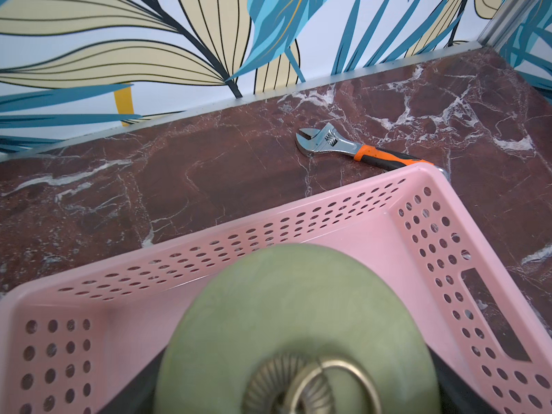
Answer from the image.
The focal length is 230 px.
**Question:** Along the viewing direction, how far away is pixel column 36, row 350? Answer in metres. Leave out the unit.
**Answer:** 0.165

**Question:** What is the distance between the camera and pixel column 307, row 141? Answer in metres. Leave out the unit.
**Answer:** 0.300

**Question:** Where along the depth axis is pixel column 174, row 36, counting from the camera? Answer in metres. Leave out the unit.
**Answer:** 0.280

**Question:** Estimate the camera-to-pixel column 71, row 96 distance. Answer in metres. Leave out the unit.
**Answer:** 0.295

